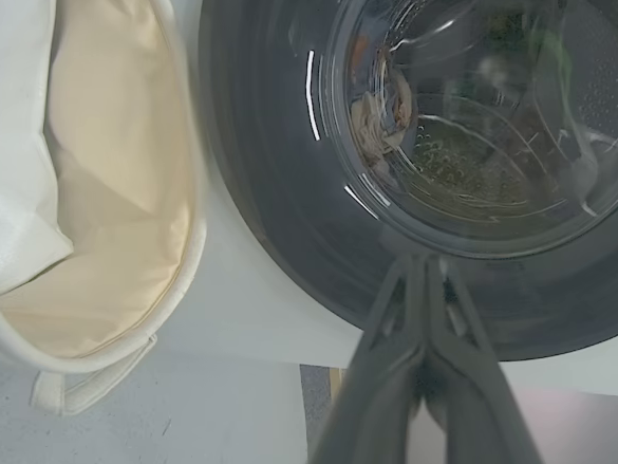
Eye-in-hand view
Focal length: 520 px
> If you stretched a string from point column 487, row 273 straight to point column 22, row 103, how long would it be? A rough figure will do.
The distance separating point column 487, row 273 and point column 22, row 103 is roughly 385 millimeters.
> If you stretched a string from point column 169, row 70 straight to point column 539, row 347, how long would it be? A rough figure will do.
The distance separating point column 169, row 70 and point column 539, row 347 is roughly 375 millimeters.
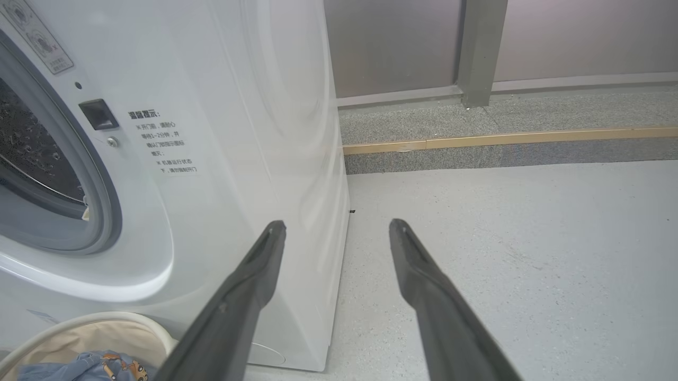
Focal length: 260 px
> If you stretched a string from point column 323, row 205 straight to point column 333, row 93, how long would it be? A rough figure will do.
The distance separating point column 323, row 205 and point column 333, row 93 is roughly 265 millimeters.
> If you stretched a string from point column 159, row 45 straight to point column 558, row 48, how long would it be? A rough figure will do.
The distance separating point column 159, row 45 and point column 558, row 48 is roughly 1252 millimeters.
